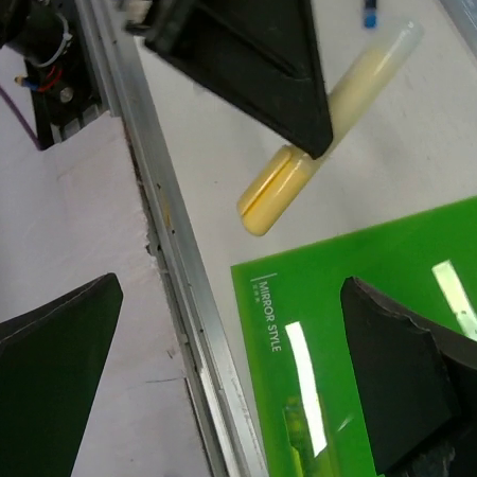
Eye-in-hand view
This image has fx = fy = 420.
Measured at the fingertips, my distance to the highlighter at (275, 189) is 65mm.
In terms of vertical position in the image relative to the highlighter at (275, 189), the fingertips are further down.
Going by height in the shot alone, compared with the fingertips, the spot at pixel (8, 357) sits lower.
